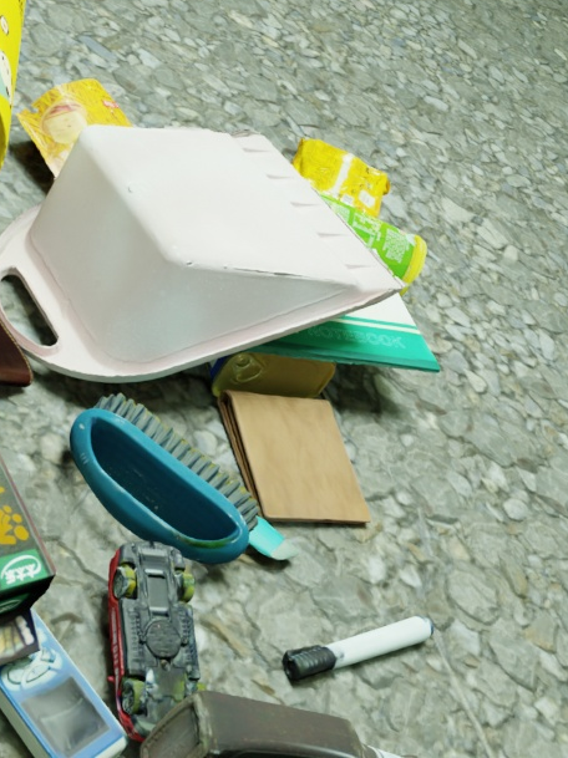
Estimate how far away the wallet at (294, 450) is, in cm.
87.4
